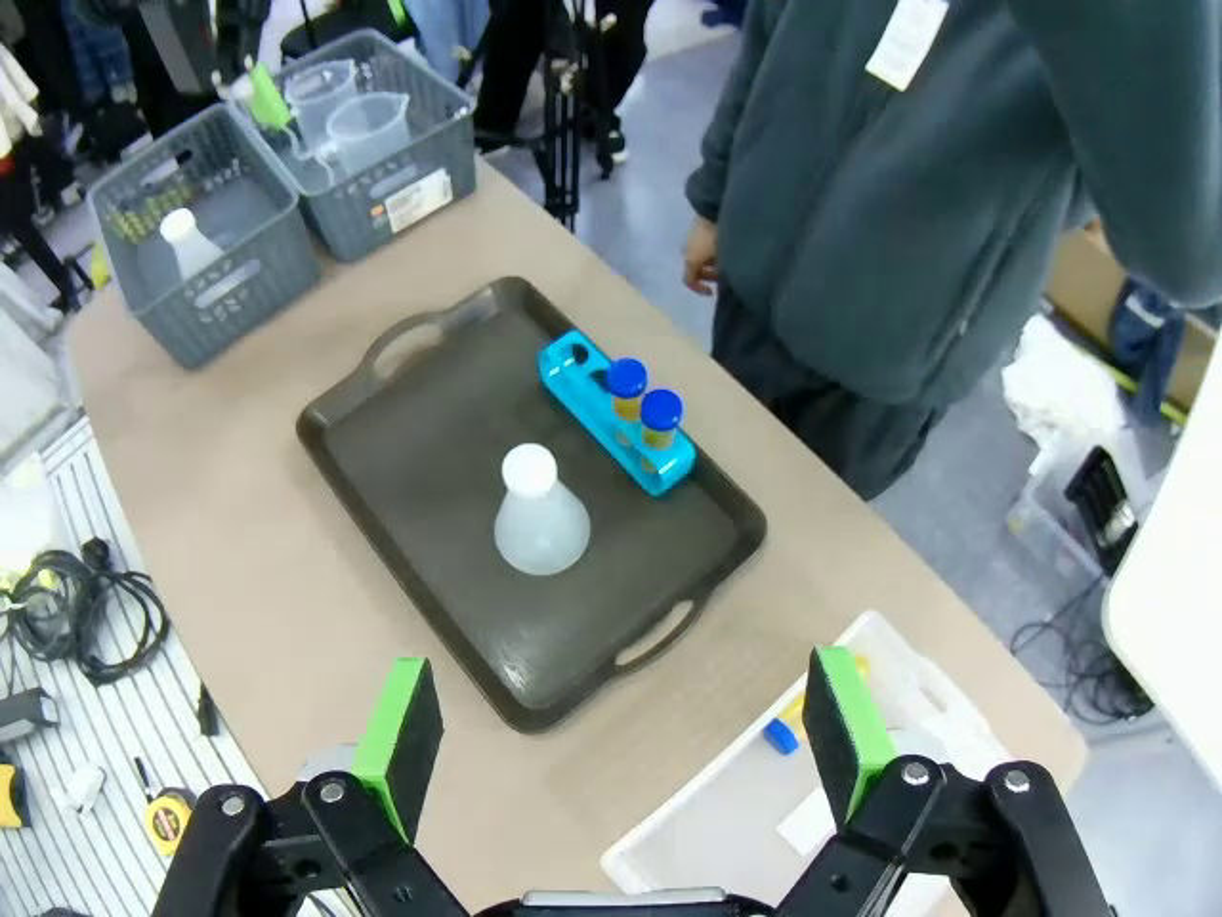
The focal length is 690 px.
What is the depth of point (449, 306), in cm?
73.3
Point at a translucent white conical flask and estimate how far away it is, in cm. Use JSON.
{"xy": [541, 530], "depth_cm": 54.7}
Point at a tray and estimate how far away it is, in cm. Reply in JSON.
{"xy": [409, 440], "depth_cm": 65.9}
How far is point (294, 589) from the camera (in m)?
0.60
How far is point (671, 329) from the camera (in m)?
0.72
